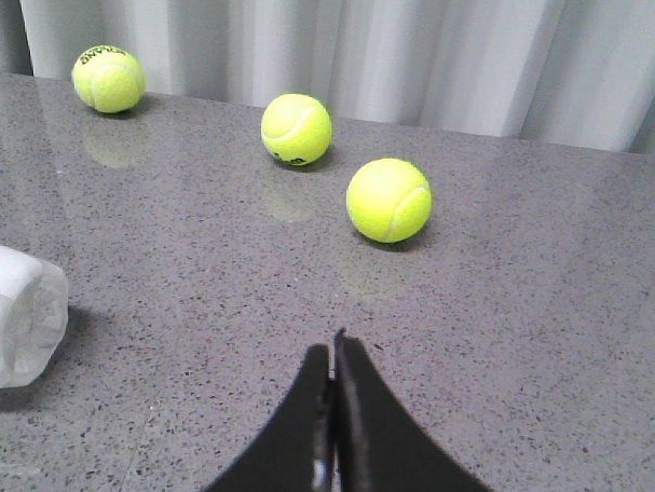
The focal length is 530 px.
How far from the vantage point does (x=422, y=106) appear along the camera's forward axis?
0.644 meters

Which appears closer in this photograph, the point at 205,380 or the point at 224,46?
the point at 205,380

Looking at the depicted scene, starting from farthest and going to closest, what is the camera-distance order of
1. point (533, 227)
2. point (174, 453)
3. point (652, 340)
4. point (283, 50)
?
point (283, 50) → point (533, 227) → point (652, 340) → point (174, 453)

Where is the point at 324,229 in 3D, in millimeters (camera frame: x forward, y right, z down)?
(433, -3, -14)

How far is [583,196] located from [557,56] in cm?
18.5

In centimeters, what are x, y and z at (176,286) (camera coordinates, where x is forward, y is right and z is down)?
(35.7, -10.1, 2.7)

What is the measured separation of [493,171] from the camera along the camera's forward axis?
55.6 cm

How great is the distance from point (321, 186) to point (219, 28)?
24.5 cm

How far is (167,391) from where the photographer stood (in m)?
0.291

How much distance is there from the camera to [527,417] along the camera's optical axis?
30.6cm

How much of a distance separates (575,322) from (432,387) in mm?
132

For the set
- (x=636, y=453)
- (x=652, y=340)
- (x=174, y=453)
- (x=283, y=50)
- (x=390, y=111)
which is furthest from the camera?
(x=390, y=111)

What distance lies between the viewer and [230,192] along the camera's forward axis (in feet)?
1.511

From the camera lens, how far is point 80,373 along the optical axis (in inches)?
11.59

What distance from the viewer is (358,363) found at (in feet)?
0.339

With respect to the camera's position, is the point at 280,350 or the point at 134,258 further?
the point at 134,258

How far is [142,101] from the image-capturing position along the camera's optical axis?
1.937 ft

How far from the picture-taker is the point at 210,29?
23.35 inches

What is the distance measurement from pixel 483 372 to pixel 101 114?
45.4cm

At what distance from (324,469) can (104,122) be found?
543 millimetres

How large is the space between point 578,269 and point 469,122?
270 millimetres

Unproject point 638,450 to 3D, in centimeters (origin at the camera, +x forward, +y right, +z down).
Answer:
(29.7, 17.1, 11.2)
